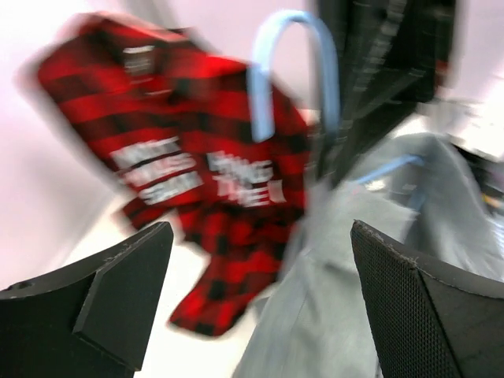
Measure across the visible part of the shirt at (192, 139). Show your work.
Actual size ≈ 45.2 cm
Edge pixels: (128, 23), (271, 282)
Size in pixels = sqrt((271 - 128)^2 + (282 - 23)^2) = 296 px
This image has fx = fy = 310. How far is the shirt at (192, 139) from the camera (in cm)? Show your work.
Distance from the camera = focal length * actual size / size in pixels = 310 * 45.2 / 296 = 47.3 cm
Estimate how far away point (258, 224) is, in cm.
59.6
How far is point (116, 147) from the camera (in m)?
0.561
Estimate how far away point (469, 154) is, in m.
0.466
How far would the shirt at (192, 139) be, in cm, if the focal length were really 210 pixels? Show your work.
Distance from the camera = focal length * actual size / size in pixels = 210 * 45.2 / 296 = 32.1 cm
